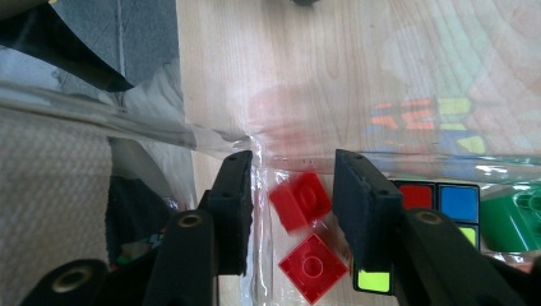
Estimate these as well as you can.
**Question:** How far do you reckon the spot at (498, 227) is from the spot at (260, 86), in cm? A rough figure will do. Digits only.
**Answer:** 18

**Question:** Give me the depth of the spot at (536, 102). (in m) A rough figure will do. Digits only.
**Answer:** 0.17

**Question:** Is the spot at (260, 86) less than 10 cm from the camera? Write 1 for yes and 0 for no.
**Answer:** 0

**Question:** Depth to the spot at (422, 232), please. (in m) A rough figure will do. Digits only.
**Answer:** 0.07

